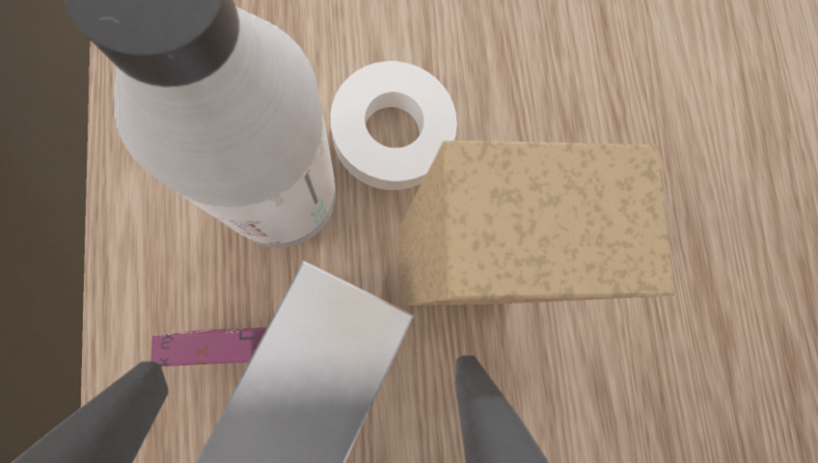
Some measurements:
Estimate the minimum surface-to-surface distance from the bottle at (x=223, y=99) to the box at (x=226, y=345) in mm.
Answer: 41
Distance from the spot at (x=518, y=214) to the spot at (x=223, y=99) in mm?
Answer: 79
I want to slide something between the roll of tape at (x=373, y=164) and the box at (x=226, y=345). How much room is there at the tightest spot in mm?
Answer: 90
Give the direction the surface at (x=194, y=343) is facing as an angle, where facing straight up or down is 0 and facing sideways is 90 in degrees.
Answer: 0
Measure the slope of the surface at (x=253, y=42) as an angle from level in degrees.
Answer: 63
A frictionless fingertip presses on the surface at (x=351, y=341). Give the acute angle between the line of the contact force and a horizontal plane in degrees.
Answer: 90
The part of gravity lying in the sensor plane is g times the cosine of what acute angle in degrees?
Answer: 78
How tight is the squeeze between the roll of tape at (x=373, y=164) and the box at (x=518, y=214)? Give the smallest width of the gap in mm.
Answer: 22
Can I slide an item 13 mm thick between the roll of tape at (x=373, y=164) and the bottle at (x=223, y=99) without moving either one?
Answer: no
